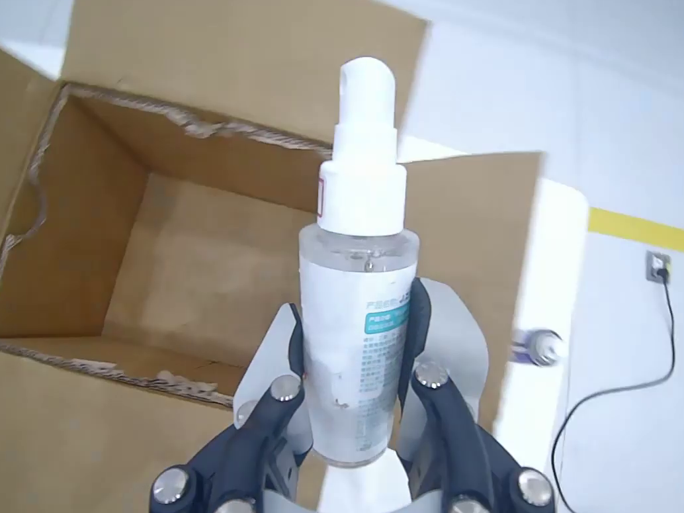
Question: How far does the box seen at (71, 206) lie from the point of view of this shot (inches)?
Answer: 12.1

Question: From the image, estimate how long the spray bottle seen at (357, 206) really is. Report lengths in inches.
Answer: 5.1

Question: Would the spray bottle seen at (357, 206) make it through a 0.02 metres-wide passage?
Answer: No.

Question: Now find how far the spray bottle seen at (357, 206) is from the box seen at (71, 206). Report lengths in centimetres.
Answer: 37.3

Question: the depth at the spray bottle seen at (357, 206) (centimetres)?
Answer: 8.6

